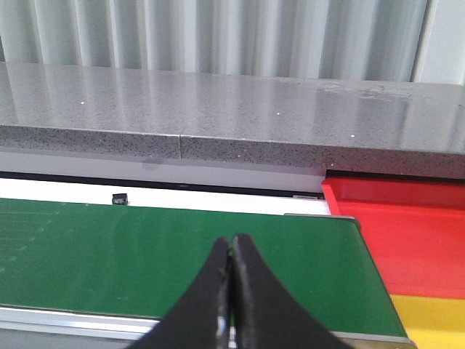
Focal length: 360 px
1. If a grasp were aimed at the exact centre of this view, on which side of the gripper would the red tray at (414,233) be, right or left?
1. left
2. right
2.
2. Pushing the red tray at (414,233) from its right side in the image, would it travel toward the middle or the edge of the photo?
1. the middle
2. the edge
1.
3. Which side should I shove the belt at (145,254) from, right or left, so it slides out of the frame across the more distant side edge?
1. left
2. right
1.
